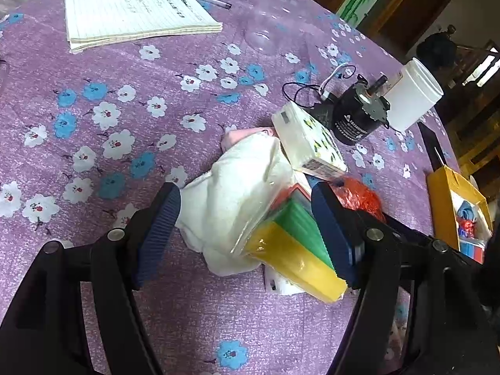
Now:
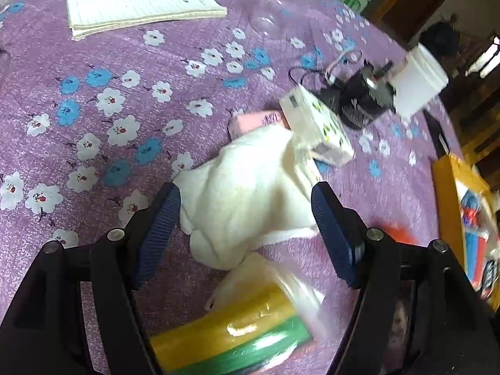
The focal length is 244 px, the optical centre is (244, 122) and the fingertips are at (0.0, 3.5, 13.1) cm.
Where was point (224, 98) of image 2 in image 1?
[216, 113]
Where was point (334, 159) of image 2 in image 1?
[326, 175]
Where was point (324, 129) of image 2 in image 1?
[315, 145]
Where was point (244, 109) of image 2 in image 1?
[237, 125]
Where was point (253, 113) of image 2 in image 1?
[246, 129]
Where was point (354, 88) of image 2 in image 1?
[348, 103]
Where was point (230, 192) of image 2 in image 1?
[224, 204]
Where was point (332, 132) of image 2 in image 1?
[323, 147]
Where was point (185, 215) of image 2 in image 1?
[181, 225]
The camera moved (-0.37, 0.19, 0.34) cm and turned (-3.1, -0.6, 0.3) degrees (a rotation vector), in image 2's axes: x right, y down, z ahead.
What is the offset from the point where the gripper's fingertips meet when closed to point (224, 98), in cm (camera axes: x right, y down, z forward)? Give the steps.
Match in image 1: (216, 113)
Lens distortion: small
With the camera's turn undone = (216, 113) rotated by (3.1, 0.6, -0.3) degrees = (218, 100)
Shift in x = 218 - 224 = -6 px, too small to triangulate
Depth by eye: about 19.8 cm
Right of the camera = (x - centre x) * depth / focal length = (224 - 244) * 19.8 / 244 = -1.6 cm
Down from the camera = (y - centre y) * depth / focal length = (98 - 122) * 19.8 / 244 = -1.9 cm
From the fingertips = (right, down, depth) - fingertips = (-1.6, -1.9, 19.8) - (0.0, 3.5, 13.1) = (-1.6, -5.4, 6.7) cm
Is that point where the fingertips would close? no
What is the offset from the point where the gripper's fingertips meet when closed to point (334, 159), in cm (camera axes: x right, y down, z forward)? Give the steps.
Match in image 1: (326, 175)
Lens distortion: small
With the camera's turn undone = (326, 175) rotated by (3.1, 0.6, -0.3) degrees = (328, 161)
Shift in x = 328 - 334 = -6 px, too small to triangulate
Depth by eye: about 19.3 cm
Right of the camera: about 7.5 cm
Down from the camera: about 3.1 cm
From the fingertips = (right, down, depth) - fingertips = (7.5, 3.1, 19.3) - (0.0, 3.5, 13.1) = (7.5, -0.4, 6.2) cm
Is that point where the fingertips would close? no
